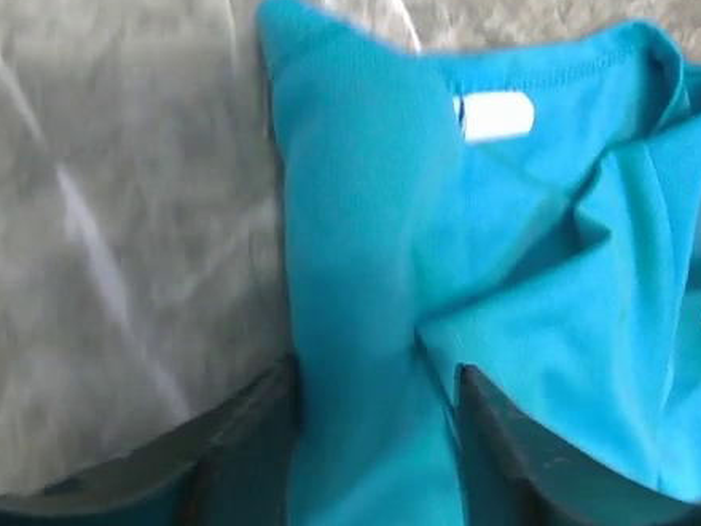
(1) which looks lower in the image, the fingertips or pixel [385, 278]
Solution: the fingertips
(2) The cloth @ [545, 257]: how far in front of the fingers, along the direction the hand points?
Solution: about 2.1 inches
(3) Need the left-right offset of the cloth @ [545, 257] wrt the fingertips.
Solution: right: 2.0 inches
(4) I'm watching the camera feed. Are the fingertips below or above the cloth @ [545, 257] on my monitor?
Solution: below
